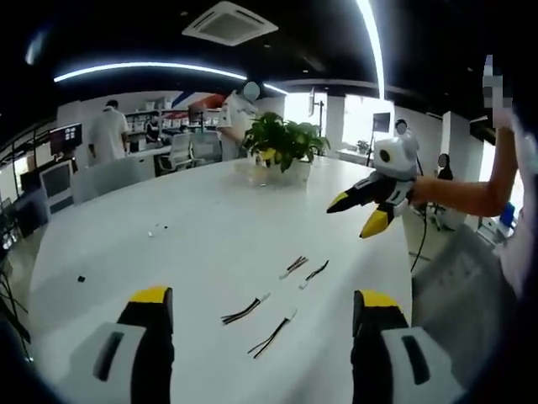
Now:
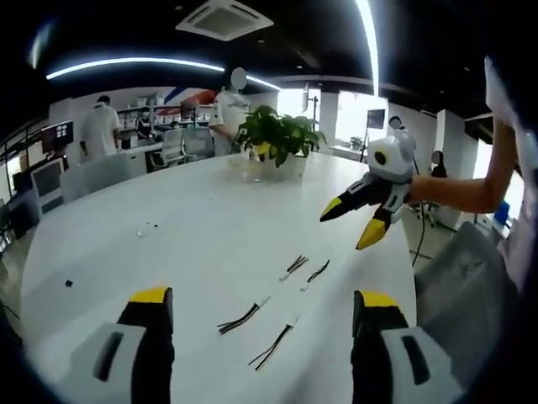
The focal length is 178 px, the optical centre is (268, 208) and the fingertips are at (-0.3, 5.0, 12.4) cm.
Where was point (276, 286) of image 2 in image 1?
[276, 283]
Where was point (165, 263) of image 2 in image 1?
[172, 262]
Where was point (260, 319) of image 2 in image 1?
[260, 312]
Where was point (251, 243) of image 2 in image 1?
[255, 245]
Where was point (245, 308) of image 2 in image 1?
[247, 302]
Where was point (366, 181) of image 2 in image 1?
[373, 179]
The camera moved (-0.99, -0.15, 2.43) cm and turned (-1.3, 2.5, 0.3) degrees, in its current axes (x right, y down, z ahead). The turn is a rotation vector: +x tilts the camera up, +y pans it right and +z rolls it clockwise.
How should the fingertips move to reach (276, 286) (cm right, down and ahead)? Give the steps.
In image 1: (276, 283)
Lens distortion: small
With the camera's turn undone = (276, 283) rotated by (1.3, -2.5, -0.3) degrees = (269, 278)
Shift in y = 278 - 286 = -8 px, too small to triangulate
Estimated depth ≈ 25.9 cm
Right of the camera ≈ 1.3 cm
Down from the camera ≈ 12.1 cm
From the fingertips = (right, down, depth) - fingertips = (1.3, 12.1, 25.9) - (-0.3, 5.0, 12.4) = (1.6, 7.1, 13.5) cm
Between the fingers? no
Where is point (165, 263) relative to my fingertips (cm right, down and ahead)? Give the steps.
In image 1: (172, 262)
Lens distortion: too large to triangulate
Estimated depth ≈ 27.3 cm
Right of the camera ≈ -18.9 cm
Down from the camera ≈ 10.1 cm
From the fingertips = (right, down, depth) - fingertips = (-18.9, 10.1, 27.3) - (-0.3, 5.0, 12.4) = (-18.6, 5.1, 14.9) cm
Between the fingers? no
